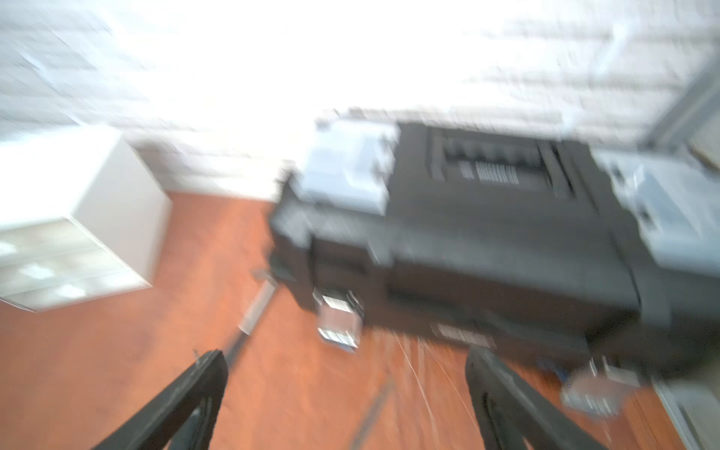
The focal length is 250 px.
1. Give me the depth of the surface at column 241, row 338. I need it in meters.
0.316 m
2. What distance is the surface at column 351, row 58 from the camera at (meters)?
0.332 m
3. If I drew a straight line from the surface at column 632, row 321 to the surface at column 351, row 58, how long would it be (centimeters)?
36.2 cm
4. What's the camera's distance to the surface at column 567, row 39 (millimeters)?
291 mm
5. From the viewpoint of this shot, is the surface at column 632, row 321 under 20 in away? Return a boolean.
true
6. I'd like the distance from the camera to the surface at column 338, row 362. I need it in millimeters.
300 mm
